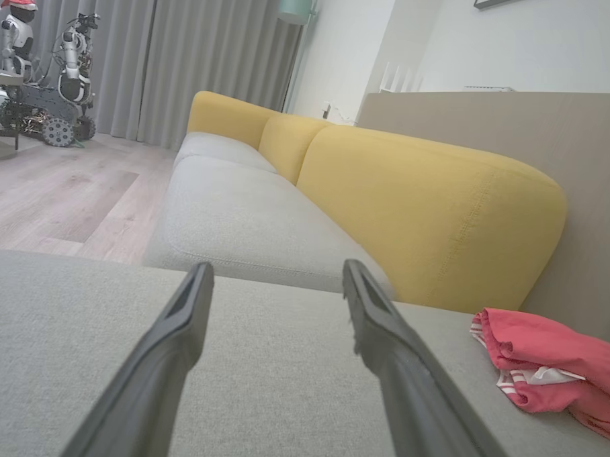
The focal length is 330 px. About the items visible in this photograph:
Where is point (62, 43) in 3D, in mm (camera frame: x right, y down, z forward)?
(-1663, -1278, 2115)

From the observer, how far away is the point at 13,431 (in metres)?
0.19

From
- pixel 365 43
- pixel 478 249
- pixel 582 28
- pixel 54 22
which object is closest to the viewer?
pixel 478 249

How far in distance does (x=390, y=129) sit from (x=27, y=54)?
3053 mm

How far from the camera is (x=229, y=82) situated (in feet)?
11.04

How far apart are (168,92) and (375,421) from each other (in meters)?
3.59

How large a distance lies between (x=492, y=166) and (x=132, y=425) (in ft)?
2.75

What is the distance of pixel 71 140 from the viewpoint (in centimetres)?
227.5

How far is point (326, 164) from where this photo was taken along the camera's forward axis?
1.43 m

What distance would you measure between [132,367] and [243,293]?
397mm

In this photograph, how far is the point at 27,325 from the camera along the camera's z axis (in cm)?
27.8

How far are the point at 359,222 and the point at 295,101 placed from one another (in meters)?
2.44

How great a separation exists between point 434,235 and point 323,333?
480 mm

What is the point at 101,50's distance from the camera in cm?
292.0

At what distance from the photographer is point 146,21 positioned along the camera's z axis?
116.68 inches

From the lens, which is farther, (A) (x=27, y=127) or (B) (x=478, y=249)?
(A) (x=27, y=127)

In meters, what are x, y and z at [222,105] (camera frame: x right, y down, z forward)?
(-0.675, -0.997, 2.658)

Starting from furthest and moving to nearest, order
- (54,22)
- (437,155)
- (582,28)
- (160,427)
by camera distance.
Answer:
(54,22) > (582,28) > (437,155) > (160,427)

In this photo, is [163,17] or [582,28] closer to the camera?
[582,28]

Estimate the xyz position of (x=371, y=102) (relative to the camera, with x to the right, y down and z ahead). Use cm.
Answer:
(36.2, -69.2, 187.1)

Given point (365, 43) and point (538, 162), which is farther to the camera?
point (365, 43)

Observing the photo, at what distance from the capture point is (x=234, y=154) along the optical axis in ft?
6.26

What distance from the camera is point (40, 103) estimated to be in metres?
2.25
